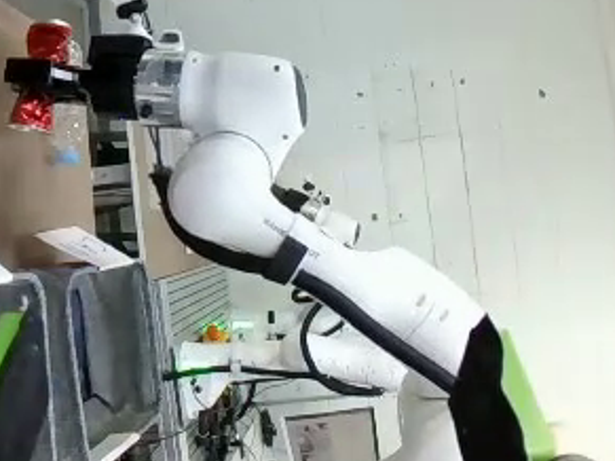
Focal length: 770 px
Q: Next, the distance between the red can @ (x=32, y=115) and the spot at (x=584, y=41). Use a full sentence.
A: The real-world distance between the red can @ (x=32, y=115) and the spot at (x=584, y=41) is approximately 3.19 m.
Q: I'd like the distance from the camera to the red can @ (x=32, y=115). Use a full sentence.
A: Seen from the camera, the red can @ (x=32, y=115) lies at a depth of 0.82 m.
Q: How do the spot at (x=584, y=41) and the spot at (x=237, y=430) compare, which is closer to the camera? Use a full sentence.
A: Comparing the spot at (x=584, y=41) with the spot at (x=237, y=430), the nearer to the camera is the spot at (x=237, y=430).
Q: From this vantage point, how far off is the spot at (x=290, y=415)? Use a full sentence.
A: The spot at (x=290, y=415) sits 2.96 m from the camera.
Q: What's the camera's distance to the spot at (x=389, y=125)? Use a full sentence.
A: The spot at (x=389, y=125) sits 3.55 m from the camera.
Q: What's the depth of the spot at (x=337, y=168) in this frame? Use a full sentence.
A: The distance from the camera to the spot at (x=337, y=168) is 3.58 m.
Q: Please tell me the depth of the spot at (x=613, y=377) as seen from the camera. Use a full sentence.
A: The depth at the spot at (x=613, y=377) is 3.45 m.
Q: Tell me the distance from the viewpoint to the spot at (x=558, y=390). Use a full sentence.
A: The spot at (x=558, y=390) lies at roughly 3.48 m from the camera.
